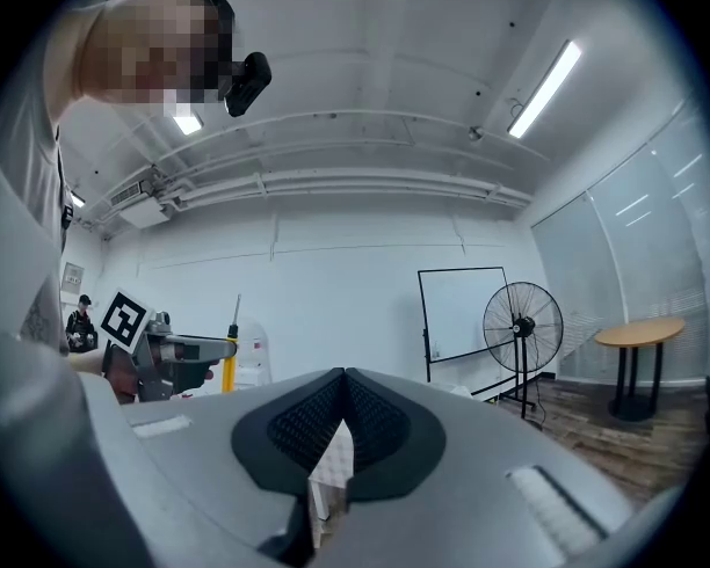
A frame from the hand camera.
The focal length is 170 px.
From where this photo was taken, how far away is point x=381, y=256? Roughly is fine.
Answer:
7ft
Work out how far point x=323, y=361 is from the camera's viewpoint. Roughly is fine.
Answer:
5ft
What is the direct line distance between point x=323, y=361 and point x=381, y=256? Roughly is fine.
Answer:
4ft
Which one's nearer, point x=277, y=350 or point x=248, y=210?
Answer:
point x=277, y=350
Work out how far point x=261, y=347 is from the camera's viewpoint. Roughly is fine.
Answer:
5ft
